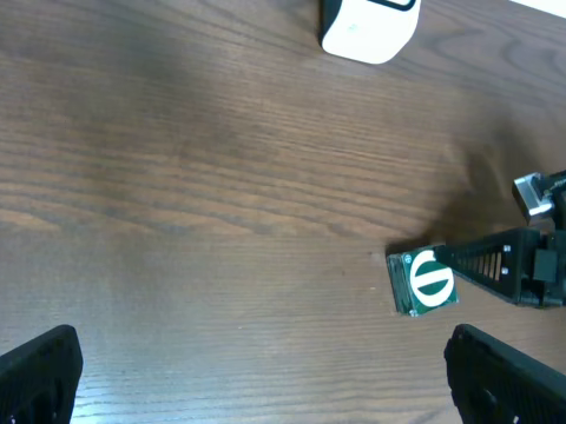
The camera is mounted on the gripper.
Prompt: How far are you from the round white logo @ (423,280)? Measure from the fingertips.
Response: Around 33.5 cm, I'd say.

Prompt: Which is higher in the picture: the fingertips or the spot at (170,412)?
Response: In the picture, the fingertips appear higher than the spot at (170,412).

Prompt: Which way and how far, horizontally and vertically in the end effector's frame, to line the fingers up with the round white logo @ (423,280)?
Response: Move the gripper 16.5 cm right and 15.8 cm down.

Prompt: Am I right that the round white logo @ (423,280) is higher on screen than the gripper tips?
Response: Yes.

